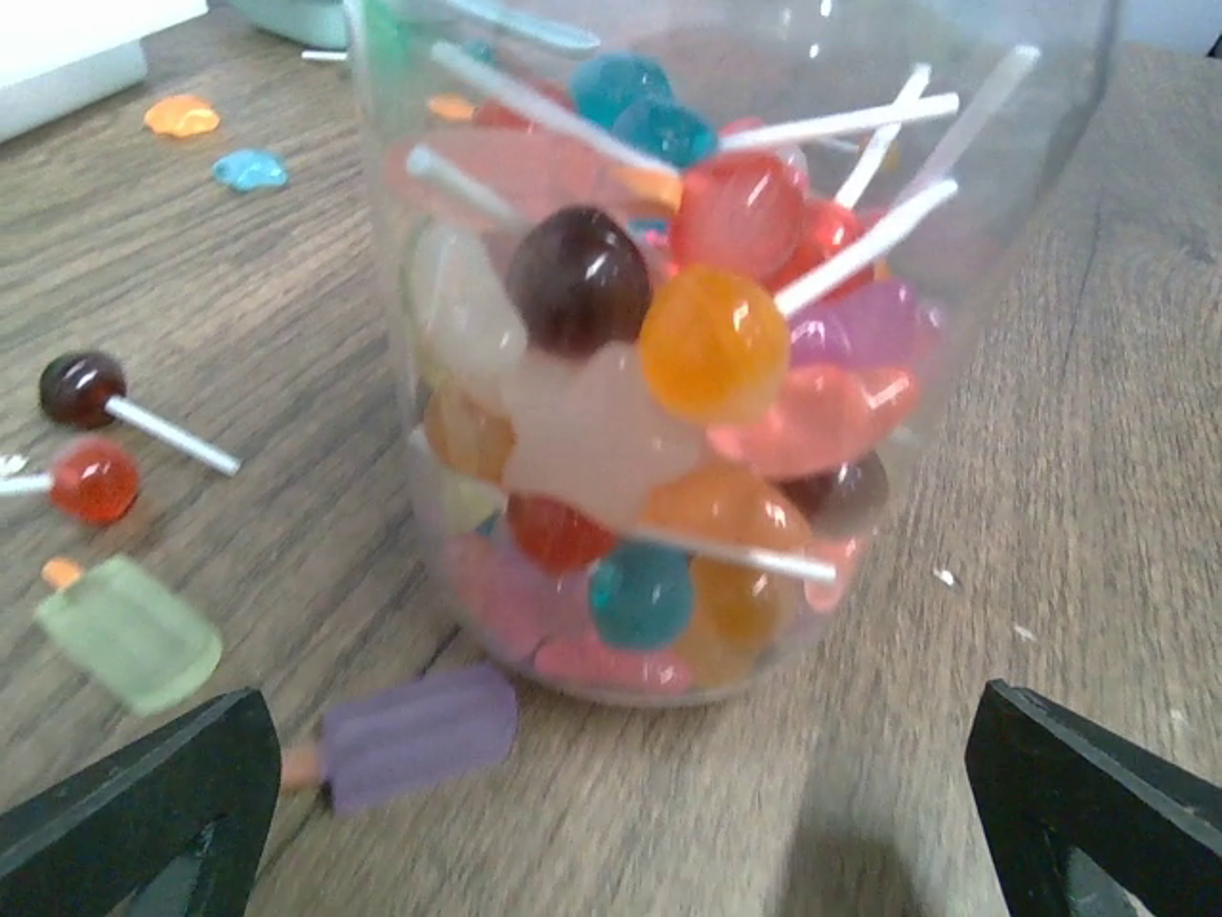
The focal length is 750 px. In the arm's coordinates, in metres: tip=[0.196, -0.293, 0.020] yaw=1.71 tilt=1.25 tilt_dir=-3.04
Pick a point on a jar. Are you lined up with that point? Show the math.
Jar: at (694, 239)
Going straight down, the gripper lands at: (615, 770)
Error right in the picture ≈ -0.001 m
Error up in the picture ≈ 0.017 m
Picture right, in the arm's axes = (cos(yaw), sin(yaw)) = (cos(1.71), sin(1.71)) = (-0.139, 0.990)
Picture up, in the arm's axes = (-sin(yaw), cos(yaw)) = (-0.990, -0.139)
Move = error right * picture right + error up * picture up = -0.001 * (-0.139, 0.990) + 0.017 * (-0.990, -0.139) = (-0.017, -0.003) m
New position = tip + move = (0.196, -0.293) + (-0.017, -0.003) = (0.179, -0.296) m
Length of the move = sqrt((-0.017)^2 + (-0.003)^2) = 0.017 m
Lined up (within 0.02 m)? 0.017 < 0.02, so yes
